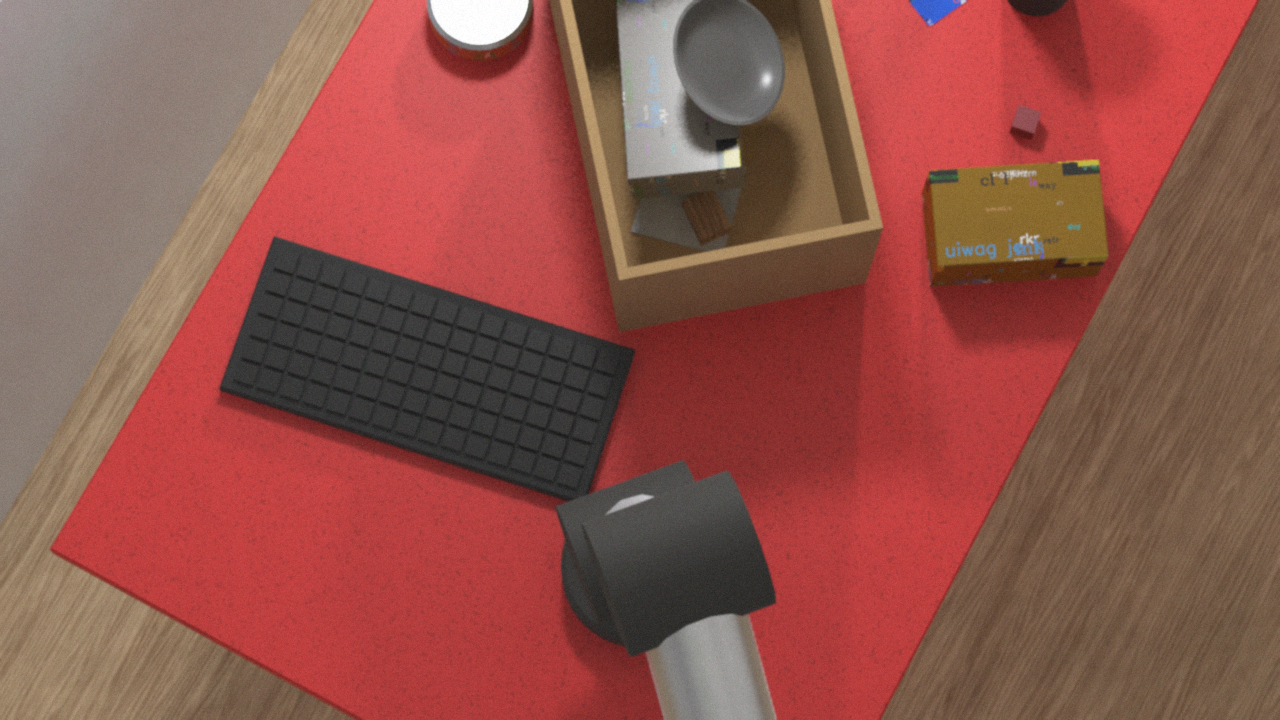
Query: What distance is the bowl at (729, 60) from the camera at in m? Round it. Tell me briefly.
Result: From the lens, the bowl at (729, 60) is about 2.5m away.
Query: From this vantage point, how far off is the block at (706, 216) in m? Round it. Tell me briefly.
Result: The z-distance from the camera to the block at (706, 216) is 2.5m.
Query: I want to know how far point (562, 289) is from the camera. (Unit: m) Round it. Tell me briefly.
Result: The camera sees point (562, 289) at a depth of 2.6m.
